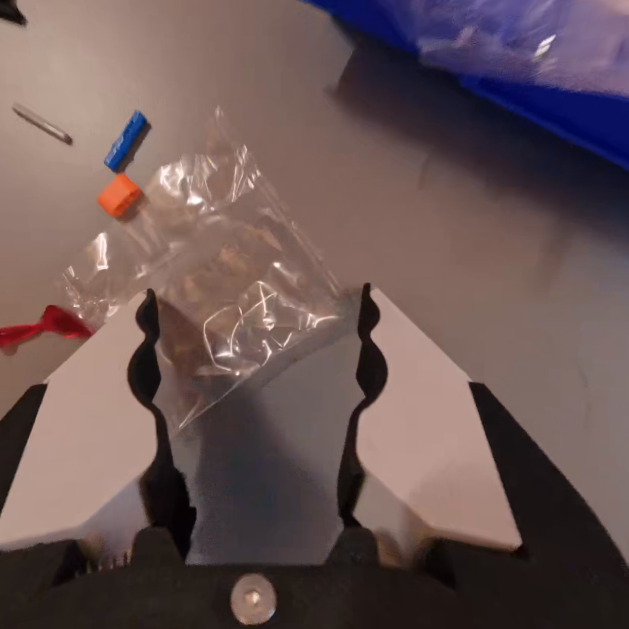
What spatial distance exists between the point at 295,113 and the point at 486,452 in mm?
135

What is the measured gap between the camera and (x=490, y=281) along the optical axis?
164 mm

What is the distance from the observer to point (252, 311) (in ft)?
0.506

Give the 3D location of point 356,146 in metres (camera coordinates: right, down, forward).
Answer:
(0.014, -0.065, 0.158)

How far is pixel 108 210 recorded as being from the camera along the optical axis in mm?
140

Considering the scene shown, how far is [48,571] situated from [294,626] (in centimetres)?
3.5

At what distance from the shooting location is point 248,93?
6.01 inches

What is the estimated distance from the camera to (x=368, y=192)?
6.24 inches

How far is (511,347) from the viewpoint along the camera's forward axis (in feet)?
0.542

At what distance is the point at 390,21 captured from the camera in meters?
0.123

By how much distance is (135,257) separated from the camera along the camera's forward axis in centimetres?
14.9

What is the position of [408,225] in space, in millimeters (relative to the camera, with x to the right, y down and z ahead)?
(34, -34, 160)

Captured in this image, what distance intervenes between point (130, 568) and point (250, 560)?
0.415 feet

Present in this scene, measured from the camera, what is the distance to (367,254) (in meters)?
0.159

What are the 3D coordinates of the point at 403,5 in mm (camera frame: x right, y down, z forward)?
(19, -72, 98)
